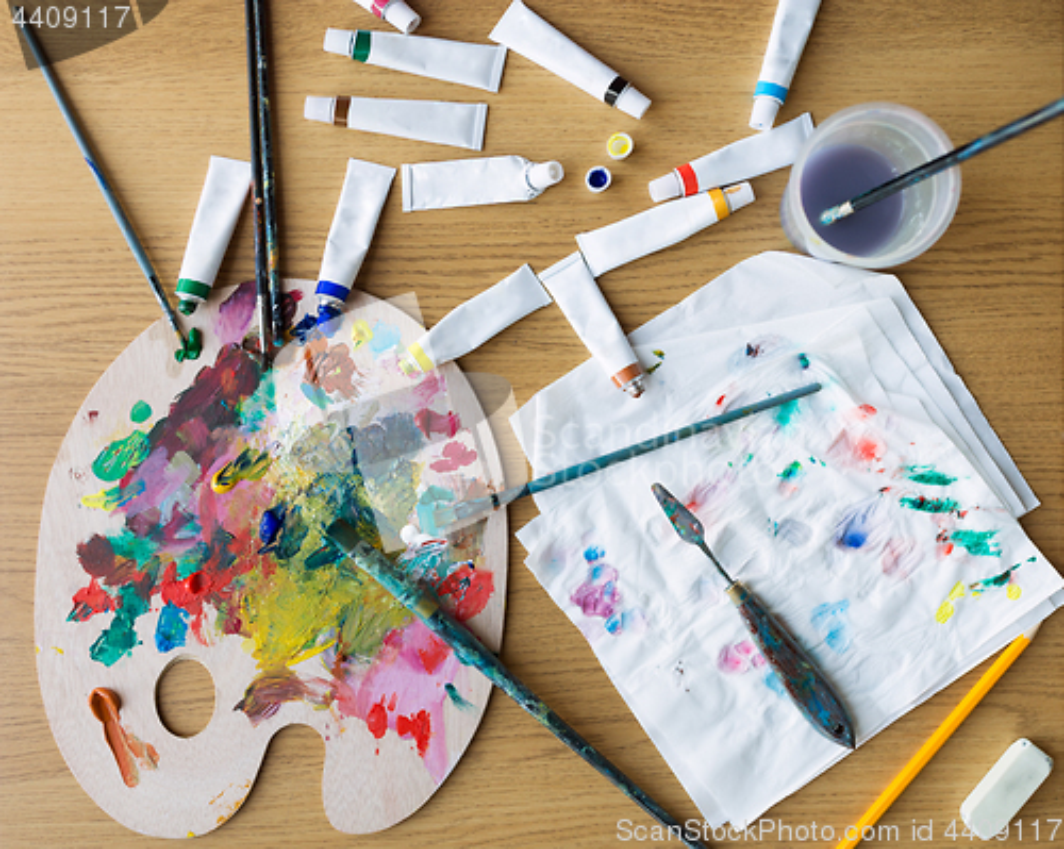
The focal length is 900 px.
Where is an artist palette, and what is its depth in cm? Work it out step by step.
Position in the image: (262, 567)
Edges: (190, 835), (352, 298)
Apparent span = √((352 - 190)² + (835 - 298)²) = 561 px
Actual span ≈ 29.7 cm
Depth = focal length · actual span / apparent span = 900 · 29.7 / 561 = 47.6 cm
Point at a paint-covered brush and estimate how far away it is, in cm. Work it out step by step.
Position in the image: (596, 464)
Edges: (422, 528), (818, 384)
Apparent span = √((818 - 422)² + (528 - 384)²) = 421 px
Actual span ≈ 22.0 cm
Depth = focal length · actual span / apparent span = 900 · 22.0 / 421 = 47.0 cm
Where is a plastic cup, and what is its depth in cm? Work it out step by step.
Position in the image: (903, 158)
Edges: (790, 239), (948, 137)
Apparent span = √((948 - 790)² + (239 - 137)²) = 188 px
Actual span ≈ 9.4 cm
Depth = focal length · actual span / apparent span = 900 · 9.4 / 188 = 45.0 cm
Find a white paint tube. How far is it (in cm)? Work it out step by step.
Position in the image: (405, 118)
Edges: (305, 107), (481, 126)
Apparent span = √((481 - 305)² + (126 - 107)²) = 177 px
Actual span ≈ 9.5 cm
Depth = focal length · actual span / apparent span = 900 · 9.5 / 177 = 48.3 cm
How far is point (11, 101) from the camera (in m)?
0.485
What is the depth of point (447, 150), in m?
0.481
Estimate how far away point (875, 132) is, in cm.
45.6
